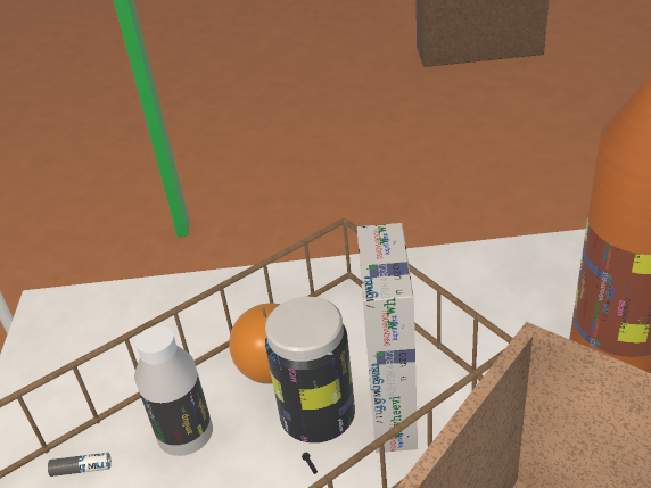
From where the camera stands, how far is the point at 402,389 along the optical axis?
24.27 inches

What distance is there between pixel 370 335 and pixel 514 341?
109 millimetres

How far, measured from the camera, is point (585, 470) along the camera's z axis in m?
0.57

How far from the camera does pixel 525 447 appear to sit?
59.9cm

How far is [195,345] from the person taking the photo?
2.588 feet

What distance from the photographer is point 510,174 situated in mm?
2493

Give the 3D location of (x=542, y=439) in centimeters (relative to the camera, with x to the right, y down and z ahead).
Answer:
(16.2, 14.6, 58.1)

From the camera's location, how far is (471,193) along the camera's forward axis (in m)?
2.43

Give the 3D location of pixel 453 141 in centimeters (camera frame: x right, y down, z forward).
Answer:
(43.7, -34.9, 267.5)

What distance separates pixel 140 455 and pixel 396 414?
0.23 m

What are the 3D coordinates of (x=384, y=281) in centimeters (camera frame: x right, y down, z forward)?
(4.3, 2.7, 57.0)

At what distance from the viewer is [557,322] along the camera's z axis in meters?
0.77

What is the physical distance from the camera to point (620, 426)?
0.52m

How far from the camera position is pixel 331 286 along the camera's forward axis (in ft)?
2.73
